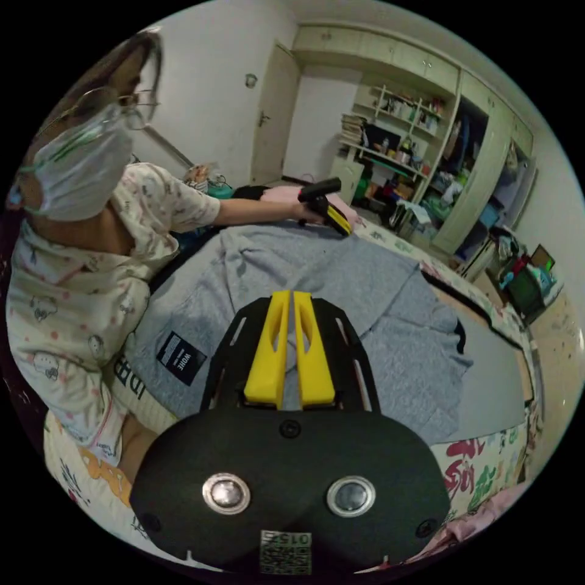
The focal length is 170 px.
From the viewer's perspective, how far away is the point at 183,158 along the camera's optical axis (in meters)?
1.392

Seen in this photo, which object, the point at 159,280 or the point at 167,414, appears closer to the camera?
the point at 167,414

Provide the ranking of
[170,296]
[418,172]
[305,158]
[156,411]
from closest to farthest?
[156,411] < [170,296] < [418,172] < [305,158]

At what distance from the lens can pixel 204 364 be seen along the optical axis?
0.336 metres

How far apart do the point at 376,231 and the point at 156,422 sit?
1.343 meters

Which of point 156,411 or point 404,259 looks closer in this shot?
point 156,411

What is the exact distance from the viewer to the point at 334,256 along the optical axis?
0.645 metres

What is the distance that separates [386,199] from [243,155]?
274.5cm

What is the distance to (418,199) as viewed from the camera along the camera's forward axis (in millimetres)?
2221

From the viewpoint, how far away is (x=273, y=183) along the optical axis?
3.312 metres

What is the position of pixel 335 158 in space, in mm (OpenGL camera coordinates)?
(806, 2363, -2414)

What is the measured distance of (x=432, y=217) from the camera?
2.331 meters

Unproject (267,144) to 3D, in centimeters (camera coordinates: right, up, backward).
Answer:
(-40.0, 271.7, -243.6)

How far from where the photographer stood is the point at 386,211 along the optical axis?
9.658 ft

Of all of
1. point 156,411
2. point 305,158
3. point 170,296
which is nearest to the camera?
point 156,411

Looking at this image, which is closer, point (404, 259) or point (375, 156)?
point (404, 259)

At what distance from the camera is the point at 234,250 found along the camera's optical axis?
531 millimetres

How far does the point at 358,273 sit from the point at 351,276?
0.042 metres

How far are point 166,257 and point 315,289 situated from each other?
1.555 ft

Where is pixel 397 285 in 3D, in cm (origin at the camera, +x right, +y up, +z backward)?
(43.5, 3.6, -61.8)

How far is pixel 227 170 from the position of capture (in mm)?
2127

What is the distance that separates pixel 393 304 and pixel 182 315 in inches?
25.97

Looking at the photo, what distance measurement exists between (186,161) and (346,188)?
2.597 meters
